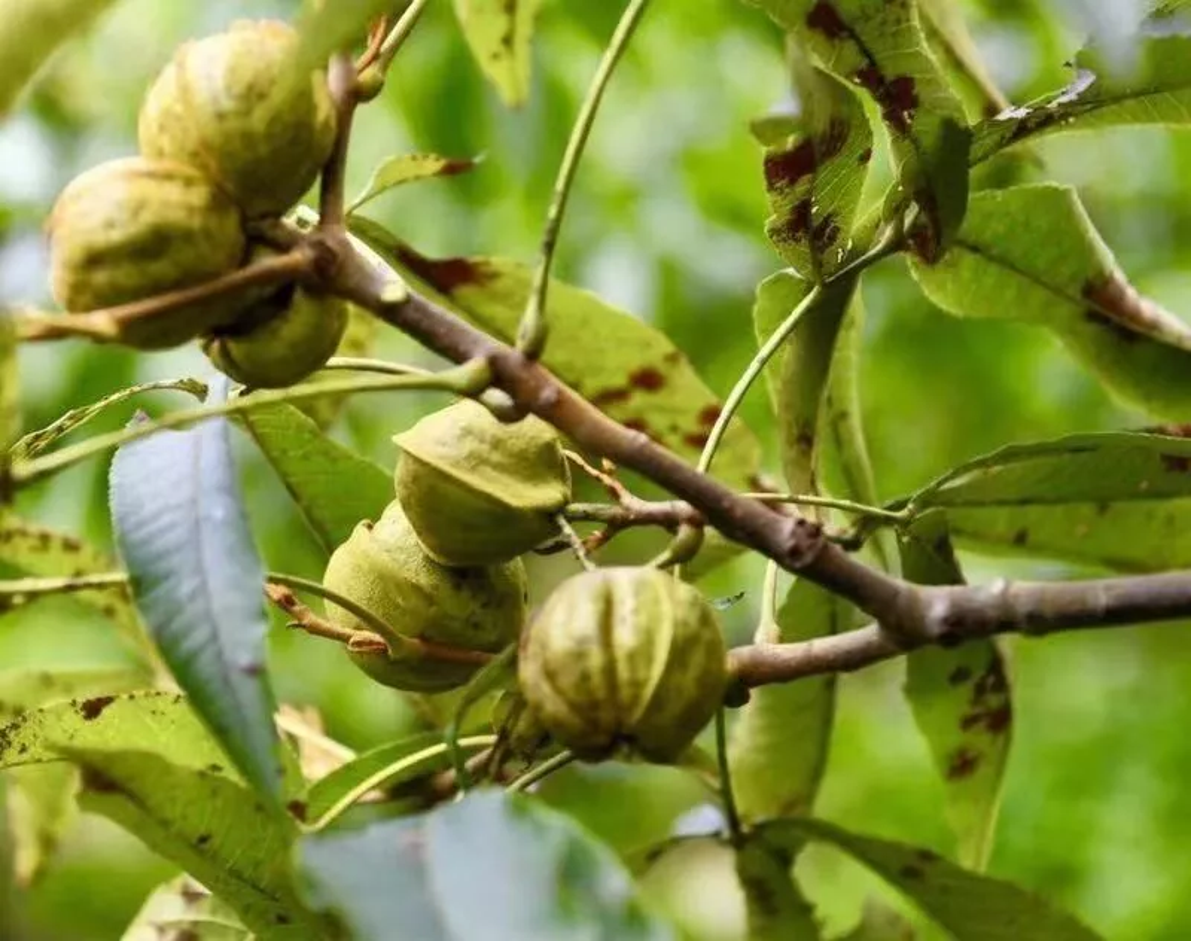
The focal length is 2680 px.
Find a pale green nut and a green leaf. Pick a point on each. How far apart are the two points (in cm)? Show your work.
Pale green nut: pixel (624, 664), depth ≈ 39.0 cm
Green leaf: pixel (201, 584), depth ≈ 38.9 cm
Gap across the image ≈ 6.3 cm
Depth gap = 39.0 - 38.9 = 0.1 cm
Straight-line distance = sqrt(gap across the image^2 + depth gap^2) = sqrt(6.3^2 + 0.1^2) = 6.3 cm
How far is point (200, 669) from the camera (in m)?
0.379
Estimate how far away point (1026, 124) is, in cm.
46.5
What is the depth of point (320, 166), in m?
0.398
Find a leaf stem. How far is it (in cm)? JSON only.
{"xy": [244, 405], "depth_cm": 39.0}
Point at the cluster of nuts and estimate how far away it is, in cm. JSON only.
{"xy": [481, 594], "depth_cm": 44.6}
